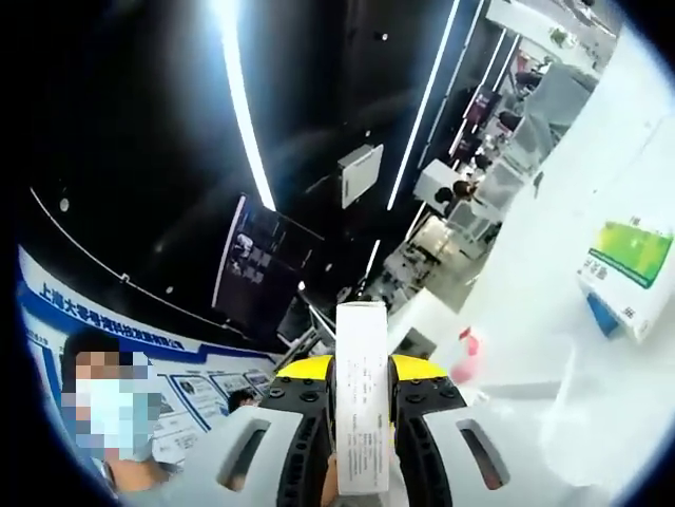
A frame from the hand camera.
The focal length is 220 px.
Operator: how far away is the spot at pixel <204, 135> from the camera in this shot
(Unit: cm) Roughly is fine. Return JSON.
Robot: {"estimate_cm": 131}
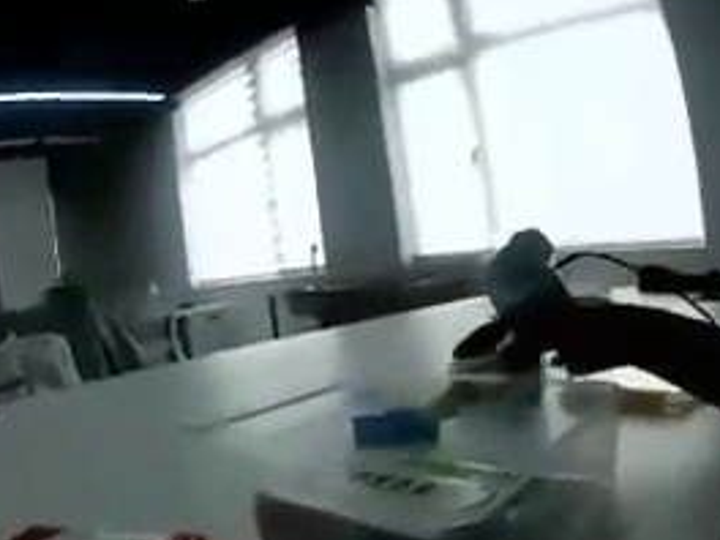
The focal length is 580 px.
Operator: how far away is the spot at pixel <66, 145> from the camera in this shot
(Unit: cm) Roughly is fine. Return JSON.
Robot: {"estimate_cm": 602}
